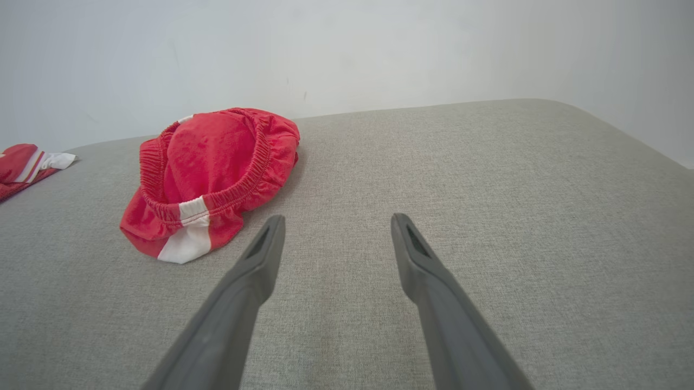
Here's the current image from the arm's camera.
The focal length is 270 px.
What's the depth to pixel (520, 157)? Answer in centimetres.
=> 27.4 centimetres
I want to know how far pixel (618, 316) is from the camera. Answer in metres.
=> 0.154 metres
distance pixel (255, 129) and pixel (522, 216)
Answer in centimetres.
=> 24.2 centimetres
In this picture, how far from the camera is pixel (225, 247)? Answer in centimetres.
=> 22.7 centimetres
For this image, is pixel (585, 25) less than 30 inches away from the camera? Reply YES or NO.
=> YES
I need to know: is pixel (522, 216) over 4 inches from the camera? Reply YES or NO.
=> YES
